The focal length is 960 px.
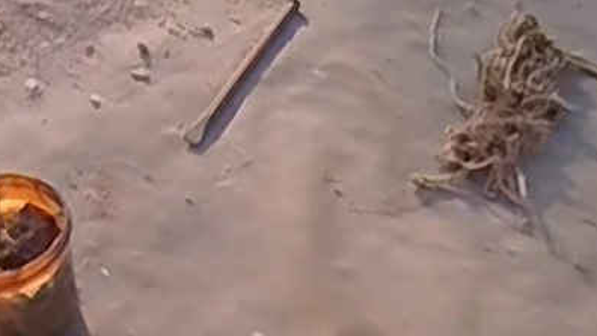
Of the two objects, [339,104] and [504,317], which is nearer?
[504,317]

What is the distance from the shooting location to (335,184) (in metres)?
1.043

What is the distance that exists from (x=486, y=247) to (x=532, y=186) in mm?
102

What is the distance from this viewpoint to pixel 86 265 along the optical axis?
0.972m

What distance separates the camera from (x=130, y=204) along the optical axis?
103.2 cm

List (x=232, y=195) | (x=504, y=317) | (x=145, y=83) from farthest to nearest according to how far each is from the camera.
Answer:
1. (x=145, y=83)
2. (x=232, y=195)
3. (x=504, y=317)

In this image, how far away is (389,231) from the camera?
1007mm

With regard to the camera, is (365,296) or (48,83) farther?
(48,83)

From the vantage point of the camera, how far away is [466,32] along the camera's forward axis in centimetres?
121.1

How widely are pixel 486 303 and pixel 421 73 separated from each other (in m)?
0.339

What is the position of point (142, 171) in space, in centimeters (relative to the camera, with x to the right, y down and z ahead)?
(-17.2, 0.3, 105.8)

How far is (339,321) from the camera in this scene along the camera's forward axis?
0.926m

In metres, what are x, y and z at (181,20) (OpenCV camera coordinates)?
(-0.149, -0.189, 1.228)

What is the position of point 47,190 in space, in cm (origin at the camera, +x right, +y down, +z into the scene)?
(-23.1, 2.1, 88.0)

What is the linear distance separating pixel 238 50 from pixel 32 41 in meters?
0.263

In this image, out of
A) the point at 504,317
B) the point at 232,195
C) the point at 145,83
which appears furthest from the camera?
the point at 145,83

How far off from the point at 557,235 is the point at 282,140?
312 mm

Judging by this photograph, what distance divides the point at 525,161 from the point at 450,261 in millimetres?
166

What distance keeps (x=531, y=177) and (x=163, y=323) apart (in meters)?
0.430

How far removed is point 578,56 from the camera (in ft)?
3.915

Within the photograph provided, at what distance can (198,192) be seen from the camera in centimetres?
104.0

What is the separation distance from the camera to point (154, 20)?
4.042 ft

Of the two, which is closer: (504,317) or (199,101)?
(504,317)
